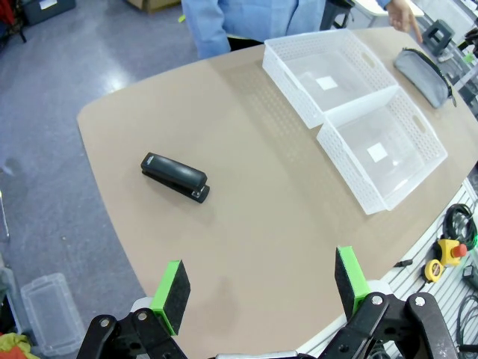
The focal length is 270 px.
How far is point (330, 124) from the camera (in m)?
0.475
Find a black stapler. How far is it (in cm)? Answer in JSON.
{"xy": [183, 179], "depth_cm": 40.5}
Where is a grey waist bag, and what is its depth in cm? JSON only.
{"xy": [412, 63], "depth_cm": 68.0}
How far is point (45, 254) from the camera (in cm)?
115.8
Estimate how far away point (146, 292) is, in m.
0.387
